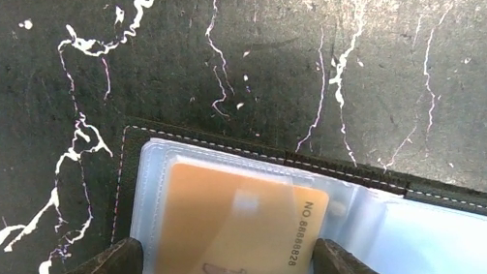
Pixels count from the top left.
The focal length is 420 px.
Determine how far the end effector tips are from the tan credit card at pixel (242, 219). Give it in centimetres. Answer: About 1.4 cm straight-line.
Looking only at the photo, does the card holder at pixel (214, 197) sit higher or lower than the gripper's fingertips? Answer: The card holder at pixel (214, 197) is higher in the photo.
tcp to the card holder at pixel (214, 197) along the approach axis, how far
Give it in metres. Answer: I'd say 0.009 m.
